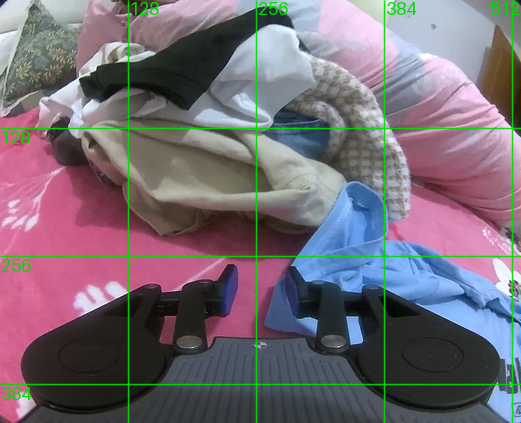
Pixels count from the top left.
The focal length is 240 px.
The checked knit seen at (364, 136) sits 20.8cm from the camera.
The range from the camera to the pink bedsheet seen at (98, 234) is 16.0cm.
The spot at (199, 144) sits 15.3cm from the camera.
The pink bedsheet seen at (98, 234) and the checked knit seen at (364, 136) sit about 24.8cm from each other.
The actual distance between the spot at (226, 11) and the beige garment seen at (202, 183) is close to 30.2cm.
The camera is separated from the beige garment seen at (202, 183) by 16.5cm.
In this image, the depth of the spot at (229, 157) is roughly 16.6cm.
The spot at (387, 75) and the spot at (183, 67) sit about 35.6cm from each other.
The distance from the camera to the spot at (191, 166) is 16.1cm.
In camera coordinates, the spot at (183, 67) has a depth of 12.3cm.
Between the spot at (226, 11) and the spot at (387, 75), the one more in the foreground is the spot at (226, 11).
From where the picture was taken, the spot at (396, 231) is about 29.9cm away.
